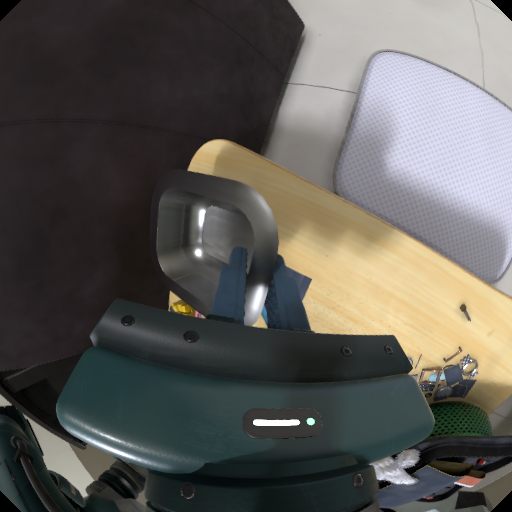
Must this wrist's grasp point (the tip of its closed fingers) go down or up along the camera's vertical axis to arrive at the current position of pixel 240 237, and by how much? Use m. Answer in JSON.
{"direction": "up", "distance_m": 0.020}

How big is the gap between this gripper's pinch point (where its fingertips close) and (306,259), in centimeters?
8.5

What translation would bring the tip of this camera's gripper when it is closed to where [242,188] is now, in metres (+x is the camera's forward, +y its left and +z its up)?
(-0.037, 0.008, 0.043)

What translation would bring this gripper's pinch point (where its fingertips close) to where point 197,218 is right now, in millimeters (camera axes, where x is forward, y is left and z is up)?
(45, 57, 41)

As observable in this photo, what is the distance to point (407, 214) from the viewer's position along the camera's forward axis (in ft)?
1.045

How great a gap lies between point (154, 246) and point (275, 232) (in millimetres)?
126

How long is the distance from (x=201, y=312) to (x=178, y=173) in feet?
0.367

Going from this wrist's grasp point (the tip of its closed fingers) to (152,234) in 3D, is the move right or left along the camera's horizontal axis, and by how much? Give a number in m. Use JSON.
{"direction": "left", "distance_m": 0.096}

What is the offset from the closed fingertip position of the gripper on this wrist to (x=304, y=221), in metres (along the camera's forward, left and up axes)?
(0.058, -0.050, 0.040)

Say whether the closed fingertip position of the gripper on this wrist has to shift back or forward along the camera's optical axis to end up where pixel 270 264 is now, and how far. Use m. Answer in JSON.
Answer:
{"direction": "back", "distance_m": 0.034}

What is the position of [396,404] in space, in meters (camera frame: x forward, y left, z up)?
(0.041, -0.042, -0.044)

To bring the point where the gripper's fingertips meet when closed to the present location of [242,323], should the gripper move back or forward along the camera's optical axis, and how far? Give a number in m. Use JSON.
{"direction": "back", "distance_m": 0.070}

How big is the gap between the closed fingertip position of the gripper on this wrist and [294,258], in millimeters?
85

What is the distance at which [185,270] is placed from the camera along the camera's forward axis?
0.191 meters

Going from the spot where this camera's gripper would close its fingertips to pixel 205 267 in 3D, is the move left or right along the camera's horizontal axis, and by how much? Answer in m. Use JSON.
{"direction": "left", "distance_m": 0.049}

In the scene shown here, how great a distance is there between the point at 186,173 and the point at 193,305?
0.347ft

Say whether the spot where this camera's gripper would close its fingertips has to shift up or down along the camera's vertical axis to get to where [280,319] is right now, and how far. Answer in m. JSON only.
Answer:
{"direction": "down", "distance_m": 0.024}

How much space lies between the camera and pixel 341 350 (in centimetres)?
6.1

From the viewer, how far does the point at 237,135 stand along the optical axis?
1.240ft

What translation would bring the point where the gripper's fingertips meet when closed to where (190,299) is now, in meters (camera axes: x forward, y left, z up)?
(0.015, 0.055, -0.032)
